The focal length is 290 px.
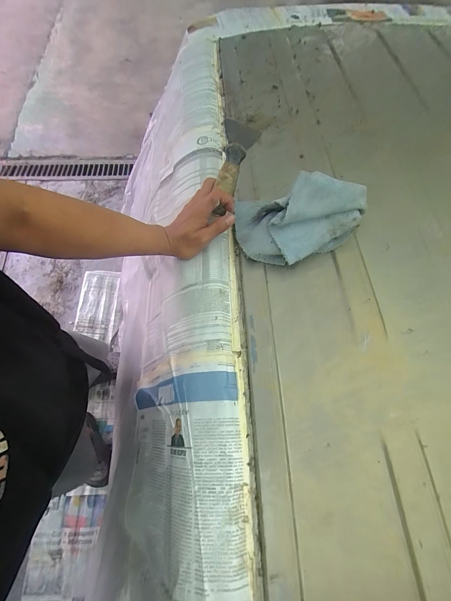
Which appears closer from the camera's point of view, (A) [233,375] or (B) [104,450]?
(A) [233,375]

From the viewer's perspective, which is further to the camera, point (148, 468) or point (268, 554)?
point (148, 468)

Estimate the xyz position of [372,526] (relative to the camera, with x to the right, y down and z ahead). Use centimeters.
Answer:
(16.3, 25.1, 32.1)

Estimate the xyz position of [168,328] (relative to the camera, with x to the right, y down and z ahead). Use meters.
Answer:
(-0.094, 0.046, 0.475)

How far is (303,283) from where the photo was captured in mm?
448

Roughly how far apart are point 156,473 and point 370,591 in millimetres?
284

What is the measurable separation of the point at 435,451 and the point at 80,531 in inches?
49.01

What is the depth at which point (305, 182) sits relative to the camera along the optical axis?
17.03 inches

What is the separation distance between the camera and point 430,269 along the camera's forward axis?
45.5 centimetres

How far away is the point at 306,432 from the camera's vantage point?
14.54 inches

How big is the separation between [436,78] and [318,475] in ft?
3.510

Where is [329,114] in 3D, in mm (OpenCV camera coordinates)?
(234, -420, 653)

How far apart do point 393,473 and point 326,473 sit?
7.7 cm

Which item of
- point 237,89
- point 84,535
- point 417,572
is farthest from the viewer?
point 84,535

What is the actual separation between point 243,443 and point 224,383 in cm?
7.7

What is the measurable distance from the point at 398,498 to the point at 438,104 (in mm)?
940

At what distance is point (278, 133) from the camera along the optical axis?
622mm

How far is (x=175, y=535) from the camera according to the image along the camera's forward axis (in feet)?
1.150

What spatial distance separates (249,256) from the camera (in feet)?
1.529

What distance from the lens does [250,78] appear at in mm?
765

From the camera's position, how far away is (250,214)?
0.492 m

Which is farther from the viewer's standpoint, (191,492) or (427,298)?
(427,298)

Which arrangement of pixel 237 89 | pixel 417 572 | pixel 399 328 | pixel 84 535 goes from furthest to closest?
pixel 84 535, pixel 237 89, pixel 399 328, pixel 417 572
